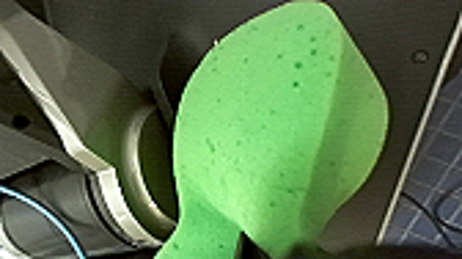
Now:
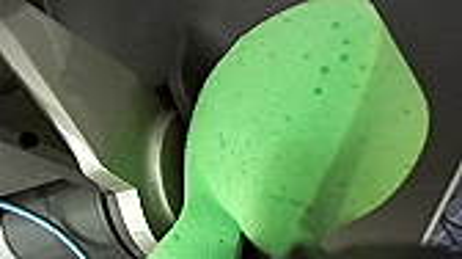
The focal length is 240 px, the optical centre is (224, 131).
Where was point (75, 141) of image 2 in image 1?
[61, 125]
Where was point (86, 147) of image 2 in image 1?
[70, 130]
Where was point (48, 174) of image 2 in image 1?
[38, 155]
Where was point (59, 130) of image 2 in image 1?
[46, 115]
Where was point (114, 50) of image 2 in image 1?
[107, 55]
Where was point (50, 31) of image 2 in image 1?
[42, 30]
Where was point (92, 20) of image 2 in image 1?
[88, 29]
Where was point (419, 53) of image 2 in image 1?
[369, 44]
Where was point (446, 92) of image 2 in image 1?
[395, 78]
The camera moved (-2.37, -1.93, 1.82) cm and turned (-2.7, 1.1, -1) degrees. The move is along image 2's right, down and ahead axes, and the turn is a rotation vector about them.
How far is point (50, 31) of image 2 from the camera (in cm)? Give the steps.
Same point in image 1: (42, 30)
Lens distortion: small
With the camera's turn undone = (42, 30) rotated by (2.7, -1.1, 1) degrees = (32, 11)
Parallax in y = 11 - 31 = -20 px
Pixels from centre = 11 - 131 = -120 px
Depth = (focal length × move down - pixels from centre × move ahead) / parallax = (240 × (-1.93) - (-120) × 1.82) / (-20) = (-463.2 - (-218.4)) / (-20) = -244.8 / (-20) = 12.2 cm
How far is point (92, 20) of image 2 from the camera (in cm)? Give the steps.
Same point in image 1: (88, 29)
Lens distortion: small
With the camera's turn undone = (88, 29) rotated by (2.7, -1.1, 1) degrees = (81, 12)
Parallax in x = 81 - 92 = -11 px
Pixels from centre = 81 - 224 = -143 px
Depth = (focal length × move right - pixels from centre × move ahead) / parallax = (240 × (-2.37) - (-143) × 1.82) / (-11) = (-568.8 - (-260.26)) / (-11) = -308.54 / (-11) = 28.0 cm
